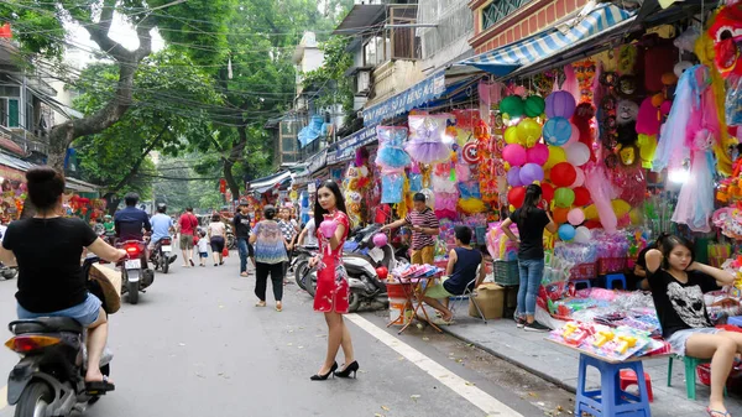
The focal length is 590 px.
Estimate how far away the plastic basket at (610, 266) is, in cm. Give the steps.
Endpoints: (597, 266), (626, 264)
Physical span: about 39.1 cm
Span in pixels = sqrt((626 - 597)^2 + (266 - 264)^2) = 29 px
Distance = focal length * physical span / span in pixels = 590 * 39.1 / 29 = 795.5 cm
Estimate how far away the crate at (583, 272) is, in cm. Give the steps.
Endpoints: (570, 272), (596, 270)
Physical span: about 34.4 cm
Span in pixels = sqrt((596 - 570)^2 + (272 - 270)^2) = 26 px
Distance = focal length * physical span / span in pixels = 590 * 34.4 / 26 = 780.6 cm
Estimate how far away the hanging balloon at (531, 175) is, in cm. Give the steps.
Endpoints: (519, 174), (544, 174)
Physical span: about 30.5 cm
Span in pixels = 544 - 519 = 25 px
Distance = focal length * physical span / span in pixels = 590 * 30.5 / 25 = 719.8 cm
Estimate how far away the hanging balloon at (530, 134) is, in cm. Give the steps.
Endpoints: (529, 118), (529, 147)
Physical span: about 37.2 cm
Span in pixels = 147 - 118 = 29 px
Distance = focal length * physical span / span in pixels = 590 * 37.2 / 29 = 756.8 cm
